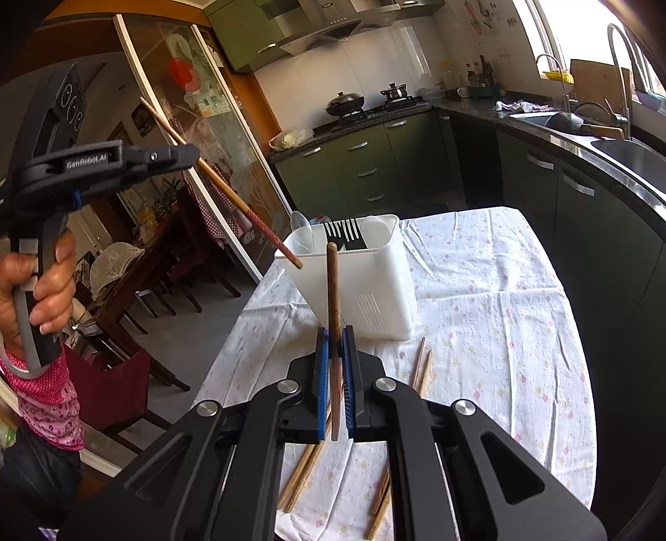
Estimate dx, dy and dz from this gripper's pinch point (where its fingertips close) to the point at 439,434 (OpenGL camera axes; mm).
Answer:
(31, -11, 68)

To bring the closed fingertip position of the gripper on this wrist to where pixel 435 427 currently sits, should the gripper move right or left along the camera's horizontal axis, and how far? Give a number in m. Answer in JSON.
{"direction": "right", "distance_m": 0.030}

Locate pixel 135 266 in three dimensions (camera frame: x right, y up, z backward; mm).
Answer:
(-1406, 64, -1456)

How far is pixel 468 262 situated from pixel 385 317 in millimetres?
193

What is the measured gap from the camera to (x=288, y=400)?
7.1 cm

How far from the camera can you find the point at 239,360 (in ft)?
1.36

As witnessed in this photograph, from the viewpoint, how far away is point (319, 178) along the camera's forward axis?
6.097 feet

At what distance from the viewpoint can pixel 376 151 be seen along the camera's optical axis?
65.87 inches

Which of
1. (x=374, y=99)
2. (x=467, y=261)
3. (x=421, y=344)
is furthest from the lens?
(x=374, y=99)

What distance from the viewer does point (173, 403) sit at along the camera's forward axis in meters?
1.34

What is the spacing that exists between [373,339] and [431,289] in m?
0.12

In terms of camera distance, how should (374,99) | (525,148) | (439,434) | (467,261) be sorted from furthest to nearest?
(374,99), (525,148), (467,261), (439,434)

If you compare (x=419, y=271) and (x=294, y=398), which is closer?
(x=294, y=398)

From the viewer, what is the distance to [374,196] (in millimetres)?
1926

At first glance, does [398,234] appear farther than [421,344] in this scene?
No

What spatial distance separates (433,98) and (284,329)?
7.168 feet

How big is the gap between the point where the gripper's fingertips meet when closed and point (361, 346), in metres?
0.23

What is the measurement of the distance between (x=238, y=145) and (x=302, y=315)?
1.47 meters

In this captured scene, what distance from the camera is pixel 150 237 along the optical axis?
5.926 ft

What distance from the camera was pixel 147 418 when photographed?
36.52 inches

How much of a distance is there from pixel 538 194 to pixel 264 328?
2.923 ft

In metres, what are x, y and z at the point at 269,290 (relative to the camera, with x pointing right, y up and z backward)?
(-0.132, -0.034, -0.545)

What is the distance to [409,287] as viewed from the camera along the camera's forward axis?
296 millimetres

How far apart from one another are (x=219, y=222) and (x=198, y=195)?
0.565 ft

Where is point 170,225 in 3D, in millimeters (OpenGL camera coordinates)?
(-1354, 415, -1829)

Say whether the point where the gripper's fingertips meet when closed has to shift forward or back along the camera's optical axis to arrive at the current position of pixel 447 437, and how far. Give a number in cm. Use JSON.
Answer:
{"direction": "back", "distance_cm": 7.0}

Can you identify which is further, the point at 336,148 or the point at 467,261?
the point at 336,148
